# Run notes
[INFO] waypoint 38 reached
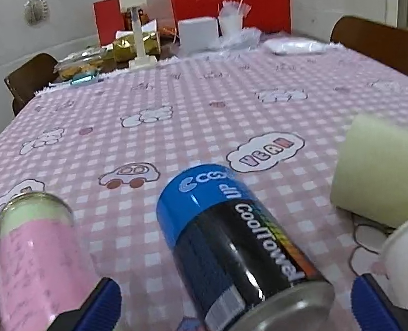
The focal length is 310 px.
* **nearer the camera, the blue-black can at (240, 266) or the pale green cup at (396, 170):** the blue-black can
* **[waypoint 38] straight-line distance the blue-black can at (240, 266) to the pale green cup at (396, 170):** 12.5cm
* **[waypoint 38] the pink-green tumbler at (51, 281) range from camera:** 13.0cm
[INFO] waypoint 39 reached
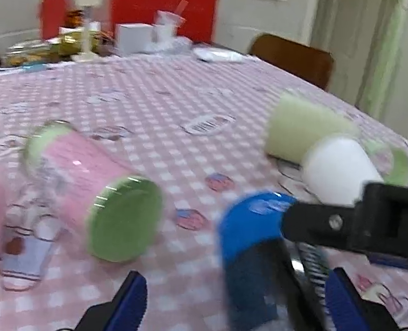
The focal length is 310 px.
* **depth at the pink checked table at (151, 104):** 49.5cm
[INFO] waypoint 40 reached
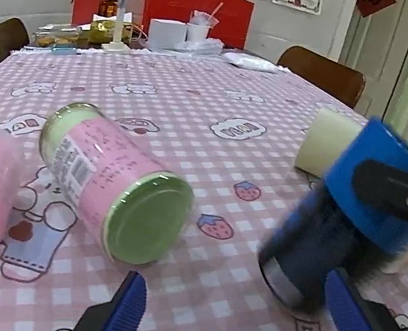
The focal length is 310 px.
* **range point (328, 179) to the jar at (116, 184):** 11.1cm
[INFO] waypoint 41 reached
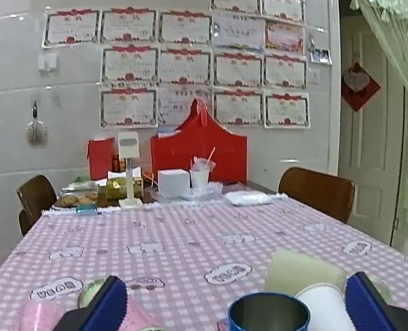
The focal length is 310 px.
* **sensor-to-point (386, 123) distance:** 213.1cm
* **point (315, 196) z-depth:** 109.4cm
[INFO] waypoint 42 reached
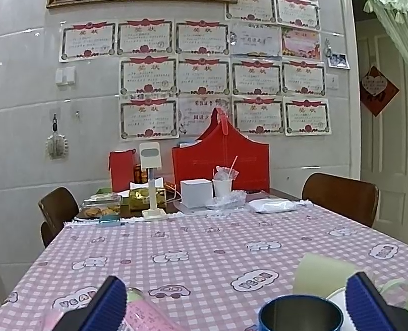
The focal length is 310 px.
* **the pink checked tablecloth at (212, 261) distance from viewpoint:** 59.8cm
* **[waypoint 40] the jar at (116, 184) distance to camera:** 16.6cm
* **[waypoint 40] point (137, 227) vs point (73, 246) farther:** point (73, 246)
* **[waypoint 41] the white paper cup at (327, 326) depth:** 27.4cm
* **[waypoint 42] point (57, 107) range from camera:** 134.9cm
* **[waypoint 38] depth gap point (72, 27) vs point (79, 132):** 64.7cm
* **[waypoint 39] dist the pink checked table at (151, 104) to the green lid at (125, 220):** 33.0cm
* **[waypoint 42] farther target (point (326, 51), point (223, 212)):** point (326, 51)
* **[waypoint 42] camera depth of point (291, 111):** 156.3cm
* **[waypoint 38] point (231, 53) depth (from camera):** 73.0cm
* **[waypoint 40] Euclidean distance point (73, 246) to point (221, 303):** 10.9cm
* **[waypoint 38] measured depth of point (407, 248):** 13.4cm
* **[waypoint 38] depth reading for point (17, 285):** 12.7cm
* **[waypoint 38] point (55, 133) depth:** 45.3cm
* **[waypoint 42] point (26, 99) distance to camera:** 131.3cm
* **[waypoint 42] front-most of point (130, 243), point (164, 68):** point (130, 243)
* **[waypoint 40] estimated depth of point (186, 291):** 18.4cm
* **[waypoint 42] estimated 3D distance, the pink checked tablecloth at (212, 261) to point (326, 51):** 145.0cm
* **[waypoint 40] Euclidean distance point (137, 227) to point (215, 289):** 6.5cm
